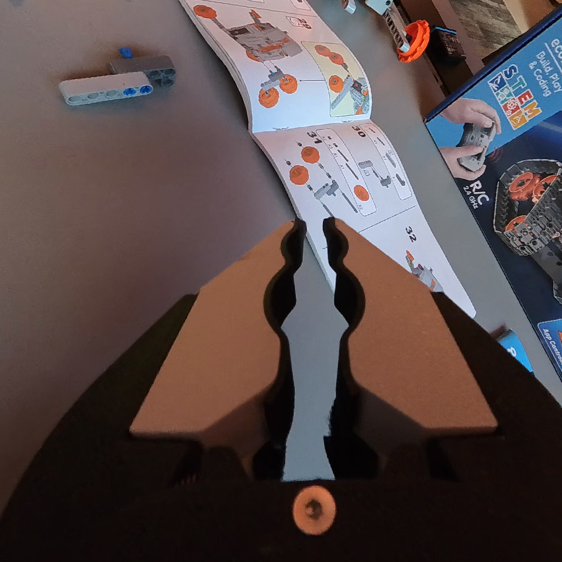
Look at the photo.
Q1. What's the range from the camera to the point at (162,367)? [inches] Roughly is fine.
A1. approximately 3 inches

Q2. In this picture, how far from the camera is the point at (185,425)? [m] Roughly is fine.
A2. approximately 0.07 meters

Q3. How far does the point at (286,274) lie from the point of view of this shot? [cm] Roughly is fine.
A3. approximately 11 centimeters

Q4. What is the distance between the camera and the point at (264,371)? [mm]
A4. approximately 77 millimeters

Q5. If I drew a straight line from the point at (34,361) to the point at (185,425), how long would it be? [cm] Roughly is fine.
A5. approximately 10 centimeters

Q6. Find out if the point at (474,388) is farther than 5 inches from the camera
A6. no

